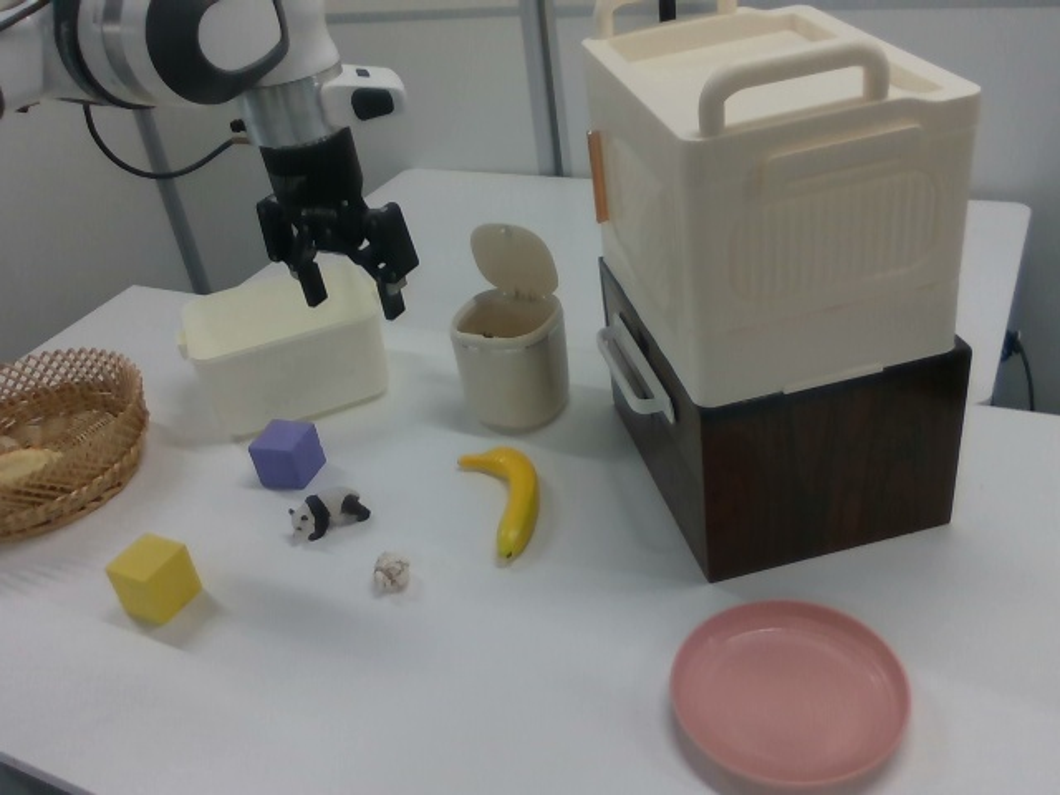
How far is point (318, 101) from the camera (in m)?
0.773
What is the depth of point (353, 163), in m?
0.825
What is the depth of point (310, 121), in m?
0.776
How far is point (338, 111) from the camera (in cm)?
78.2
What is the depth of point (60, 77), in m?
0.715
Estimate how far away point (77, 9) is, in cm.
68.7
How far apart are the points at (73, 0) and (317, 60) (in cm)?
16.9
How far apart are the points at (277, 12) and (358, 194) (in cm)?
16.6
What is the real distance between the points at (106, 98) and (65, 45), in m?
0.043
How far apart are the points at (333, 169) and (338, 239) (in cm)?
6.2
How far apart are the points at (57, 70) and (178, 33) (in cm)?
11.9
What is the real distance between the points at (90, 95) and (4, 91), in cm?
6.3
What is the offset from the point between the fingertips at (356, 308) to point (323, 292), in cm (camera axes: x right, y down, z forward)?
-3.5, -1.7, 2.3
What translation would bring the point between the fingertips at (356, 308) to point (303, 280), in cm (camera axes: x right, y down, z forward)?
-4.8, -2.5, -0.2
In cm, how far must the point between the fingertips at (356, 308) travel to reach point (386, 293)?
5.6
